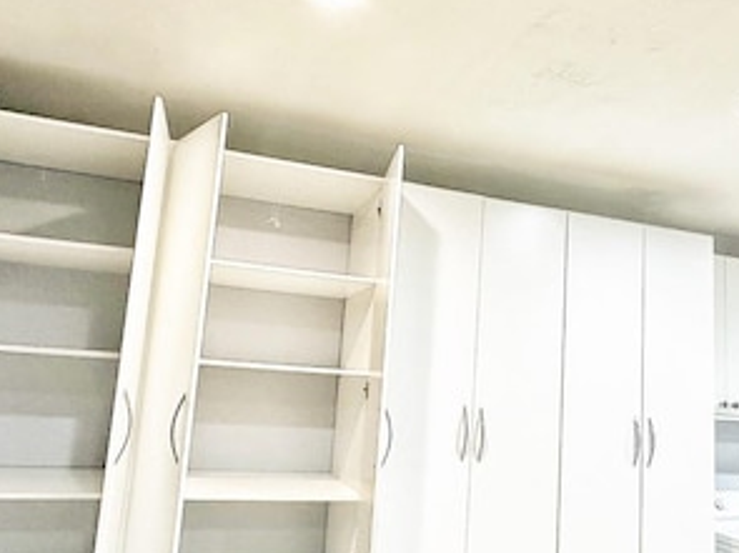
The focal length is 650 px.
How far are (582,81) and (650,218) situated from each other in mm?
1662

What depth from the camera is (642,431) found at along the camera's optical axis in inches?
106

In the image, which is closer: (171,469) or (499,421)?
(171,469)

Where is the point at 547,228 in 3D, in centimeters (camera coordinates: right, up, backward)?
(75, 20, -268)

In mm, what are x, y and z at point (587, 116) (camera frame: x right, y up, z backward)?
(780, 566, -2274)

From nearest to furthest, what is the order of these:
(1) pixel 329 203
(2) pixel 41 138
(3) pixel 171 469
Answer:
(3) pixel 171 469, (2) pixel 41 138, (1) pixel 329 203

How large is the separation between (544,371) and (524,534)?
0.64 meters

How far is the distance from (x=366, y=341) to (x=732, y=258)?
2.34 m

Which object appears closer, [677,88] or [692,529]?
[677,88]

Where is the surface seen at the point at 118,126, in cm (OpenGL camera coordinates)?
(-97, 59, -265)

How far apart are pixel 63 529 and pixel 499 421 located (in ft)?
5.58

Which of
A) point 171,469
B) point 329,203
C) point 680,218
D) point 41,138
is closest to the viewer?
point 171,469

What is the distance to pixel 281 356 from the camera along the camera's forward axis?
2.77 metres

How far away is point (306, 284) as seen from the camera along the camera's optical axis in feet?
8.34

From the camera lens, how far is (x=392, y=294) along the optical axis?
7.32 feet

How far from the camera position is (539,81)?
6.74 ft

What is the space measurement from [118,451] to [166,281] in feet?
1.77

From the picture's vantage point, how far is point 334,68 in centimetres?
208

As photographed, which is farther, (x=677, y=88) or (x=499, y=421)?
(x=499, y=421)

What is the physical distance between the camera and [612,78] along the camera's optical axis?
1.99 meters

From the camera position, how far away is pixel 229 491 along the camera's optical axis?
7.18 ft

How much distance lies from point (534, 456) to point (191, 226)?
1565 mm

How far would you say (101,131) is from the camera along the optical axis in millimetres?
2225
